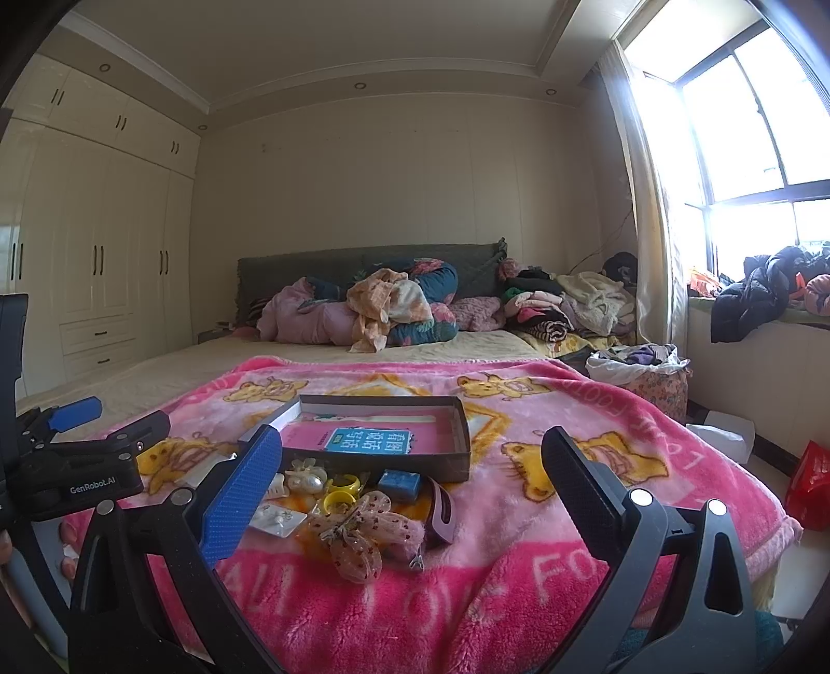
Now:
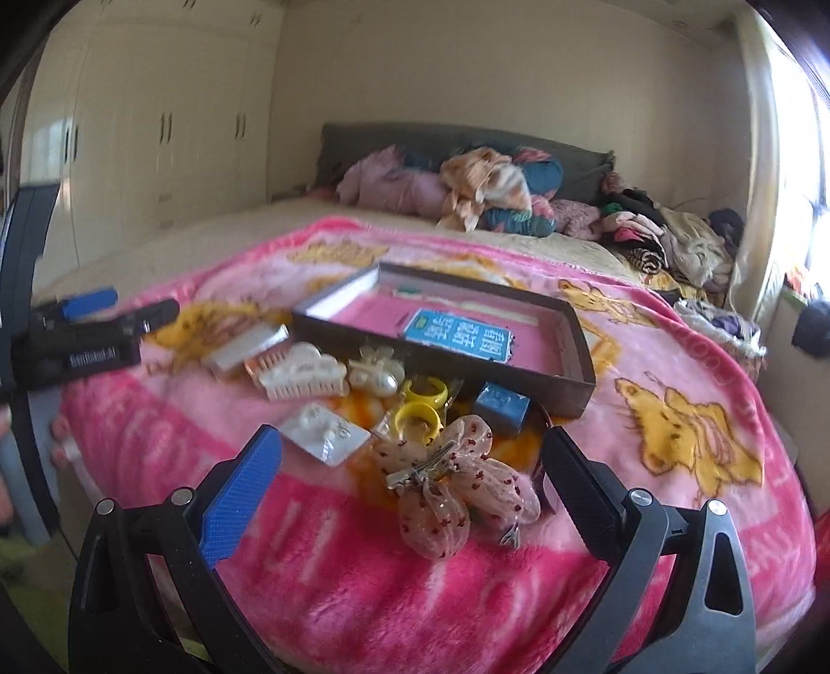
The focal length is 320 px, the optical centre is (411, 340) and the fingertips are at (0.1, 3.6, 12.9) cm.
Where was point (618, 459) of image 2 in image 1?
[503, 499]
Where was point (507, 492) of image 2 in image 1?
[397, 528]
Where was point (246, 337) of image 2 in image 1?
[205, 463]
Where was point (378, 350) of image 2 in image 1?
[305, 461]
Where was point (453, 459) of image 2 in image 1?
[359, 515]
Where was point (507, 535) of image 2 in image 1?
[413, 561]
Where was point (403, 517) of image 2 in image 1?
[335, 558]
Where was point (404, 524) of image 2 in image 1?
[336, 561]
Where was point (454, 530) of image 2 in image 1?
[368, 557]
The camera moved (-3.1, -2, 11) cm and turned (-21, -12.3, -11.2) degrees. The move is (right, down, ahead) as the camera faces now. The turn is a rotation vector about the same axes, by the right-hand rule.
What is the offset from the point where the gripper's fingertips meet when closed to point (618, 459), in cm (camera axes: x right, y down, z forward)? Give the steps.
Match in image 1: (503, 499)
Lens distortion: too large to triangulate
Estimated depth ≈ 21.1 cm
Right of the camera ≈ 17.1 cm
Down from the camera ≈ 9.9 cm
From the fingertips = (right, down, depth) − fingertips = (17.1, 9.9, 21.1) − (0.1, 3.6, 12.9) = (17.0, 6.3, 8.2) cm
Between the fingers? no
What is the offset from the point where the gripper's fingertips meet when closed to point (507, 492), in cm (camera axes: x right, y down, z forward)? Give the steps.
Match in image 1: (397, 528)
Lens distortion: too large to triangulate
Estimated depth ≈ 15.0 cm
Right of the camera ≈ 5.0 cm
Down from the camera ≈ 8.0 cm
From the fingertips = (right, down, depth) − fingertips = (5.0, 8.0, 15.0) − (0.1, 3.6, 12.9) = (4.9, 4.4, 2.1) cm
Between the fingers? no
